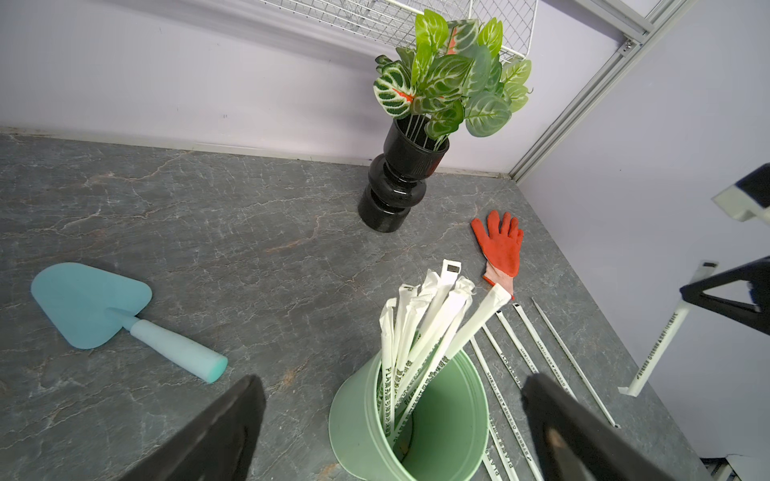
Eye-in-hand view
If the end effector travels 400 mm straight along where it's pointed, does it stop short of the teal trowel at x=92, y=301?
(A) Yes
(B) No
B
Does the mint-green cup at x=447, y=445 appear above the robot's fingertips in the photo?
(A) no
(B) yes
A
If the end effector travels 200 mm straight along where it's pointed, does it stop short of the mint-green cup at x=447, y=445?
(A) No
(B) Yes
A
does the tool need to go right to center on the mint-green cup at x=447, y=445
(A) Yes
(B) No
A
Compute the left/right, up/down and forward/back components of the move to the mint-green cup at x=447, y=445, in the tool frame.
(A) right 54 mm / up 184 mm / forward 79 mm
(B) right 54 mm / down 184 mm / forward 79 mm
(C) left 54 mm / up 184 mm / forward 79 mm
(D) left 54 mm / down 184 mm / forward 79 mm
B
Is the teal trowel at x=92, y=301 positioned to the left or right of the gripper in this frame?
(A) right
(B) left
B
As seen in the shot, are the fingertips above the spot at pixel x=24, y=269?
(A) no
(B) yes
A
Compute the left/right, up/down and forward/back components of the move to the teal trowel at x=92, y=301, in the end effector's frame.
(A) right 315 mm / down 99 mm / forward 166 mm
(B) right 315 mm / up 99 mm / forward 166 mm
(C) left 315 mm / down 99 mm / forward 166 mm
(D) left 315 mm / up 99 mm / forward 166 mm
C
